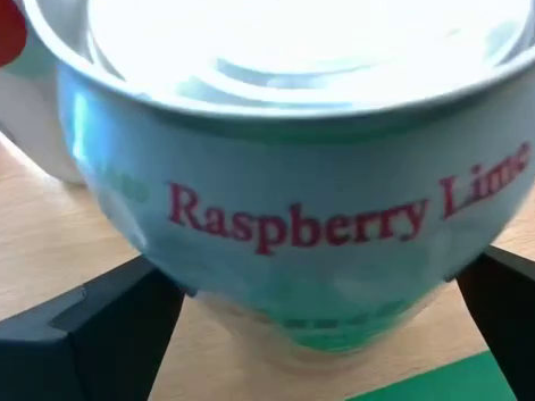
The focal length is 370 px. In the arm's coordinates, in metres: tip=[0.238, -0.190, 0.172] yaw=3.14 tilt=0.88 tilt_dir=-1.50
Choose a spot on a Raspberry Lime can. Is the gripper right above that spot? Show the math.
Raspberry Lime can: at (309, 185)
Going straight down, the gripper lands at: (332, 294)
Error right in the picture ≈ -0.003 m
Error up in the picture ≈ -0.010 m, ignoring height (the point only appears above the landing spot because of the viewpoint)
Picture right, in the arm's axes = (cos(yaw), sin(yaw)) = (cos(3.14), sin(3.14)) = (-1.000, 0.002)
Picture up, in the arm's axes = (-sin(yaw), cos(yaw)) = (-0.002, -1.000)
Move = error right × picture right + error up × picture up = -0.003 × (-1.000, 0.002) + (-0.010) × (-0.002, -1.000) = (0.003, 0.010) m
New position = tip + move = (0.238, -0.190) + (0.003, 0.010) = (0.241, -0.180) m
Distance to move = √(0.003² + 0.010²) = 0.010 m
Lined up (within 0.02 m)? 0.010 < 0.02, so yes
